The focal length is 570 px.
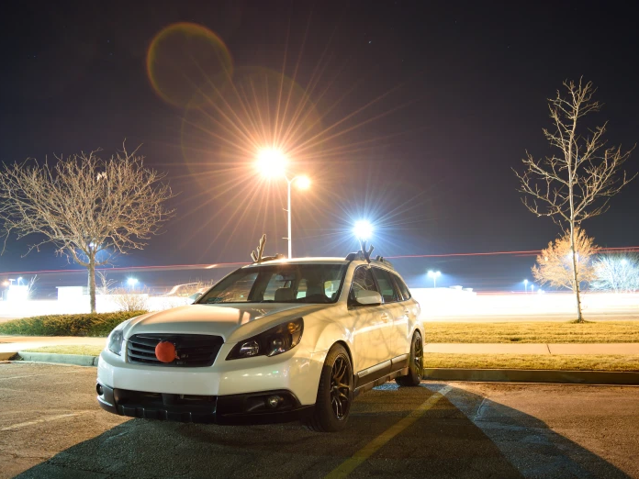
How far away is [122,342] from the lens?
524 cm

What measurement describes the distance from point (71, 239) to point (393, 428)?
58.5 ft

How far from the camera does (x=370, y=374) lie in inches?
248

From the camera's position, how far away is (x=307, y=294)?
6.43m

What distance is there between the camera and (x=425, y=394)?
303 inches

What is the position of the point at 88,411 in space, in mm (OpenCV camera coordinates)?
(-2696, 2013, 6723)

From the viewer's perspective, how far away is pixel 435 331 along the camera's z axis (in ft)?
52.6

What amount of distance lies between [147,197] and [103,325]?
5.83 metres

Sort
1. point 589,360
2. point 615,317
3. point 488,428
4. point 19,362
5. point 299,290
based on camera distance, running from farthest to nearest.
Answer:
point 615,317 → point 19,362 → point 589,360 → point 299,290 → point 488,428

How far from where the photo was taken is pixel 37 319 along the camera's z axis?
19.3m

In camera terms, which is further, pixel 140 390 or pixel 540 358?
pixel 540 358

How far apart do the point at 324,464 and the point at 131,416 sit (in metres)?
1.68

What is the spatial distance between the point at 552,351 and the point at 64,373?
9206 millimetres

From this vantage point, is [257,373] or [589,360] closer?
[257,373]

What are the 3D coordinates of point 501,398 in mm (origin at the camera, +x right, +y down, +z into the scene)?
(2357, 2061, 7295)

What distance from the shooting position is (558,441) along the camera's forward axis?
5.11 metres

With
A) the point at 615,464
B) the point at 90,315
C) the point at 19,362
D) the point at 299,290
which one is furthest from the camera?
the point at 90,315

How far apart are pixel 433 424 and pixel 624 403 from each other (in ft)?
8.67

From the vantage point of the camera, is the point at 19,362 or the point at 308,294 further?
the point at 19,362

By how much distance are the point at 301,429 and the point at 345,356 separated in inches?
35.3

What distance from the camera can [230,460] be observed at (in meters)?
4.70

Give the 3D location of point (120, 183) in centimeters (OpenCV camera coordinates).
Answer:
(-719, -201, 2079)

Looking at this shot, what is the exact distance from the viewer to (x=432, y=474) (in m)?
4.26
